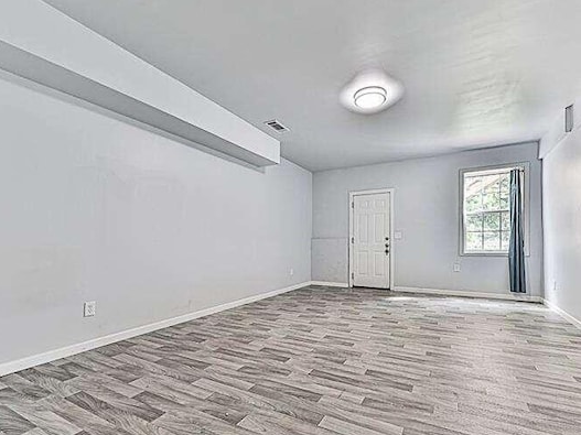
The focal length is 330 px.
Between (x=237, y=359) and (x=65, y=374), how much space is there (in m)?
1.26

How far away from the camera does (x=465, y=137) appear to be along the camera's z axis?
5.07 meters

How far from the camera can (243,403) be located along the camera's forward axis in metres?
1.98

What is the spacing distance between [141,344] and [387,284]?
15.9 feet

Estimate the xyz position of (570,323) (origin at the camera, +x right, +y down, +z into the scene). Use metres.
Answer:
(3.33, 1.26, 3.82)

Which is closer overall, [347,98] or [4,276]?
[4,276]

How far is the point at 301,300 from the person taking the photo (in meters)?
5.47

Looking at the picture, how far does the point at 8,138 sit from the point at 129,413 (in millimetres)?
2186

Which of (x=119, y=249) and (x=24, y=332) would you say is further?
(x=119, y=249)

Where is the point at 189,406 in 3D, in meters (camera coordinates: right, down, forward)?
(-0.61, 1.14, 1.94)

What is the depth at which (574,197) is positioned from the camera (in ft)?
12.6

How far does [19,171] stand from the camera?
2.55 metres

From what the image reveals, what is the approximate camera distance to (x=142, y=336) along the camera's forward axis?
3.36m

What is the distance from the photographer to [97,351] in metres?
2.89

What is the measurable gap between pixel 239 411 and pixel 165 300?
2.20 m

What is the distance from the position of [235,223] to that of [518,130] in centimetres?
438

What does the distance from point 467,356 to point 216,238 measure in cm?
328

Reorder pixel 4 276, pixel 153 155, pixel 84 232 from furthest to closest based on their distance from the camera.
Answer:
pixel 153 155
pixel 84 232
pixel 4 276

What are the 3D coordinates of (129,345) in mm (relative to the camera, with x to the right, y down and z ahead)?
(-1524, 1217, 3080)

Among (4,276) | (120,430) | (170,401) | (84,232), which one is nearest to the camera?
(120,430)

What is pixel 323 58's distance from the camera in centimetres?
294

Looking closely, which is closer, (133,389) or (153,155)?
(133,389)

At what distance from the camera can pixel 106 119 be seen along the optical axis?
3.20 metres
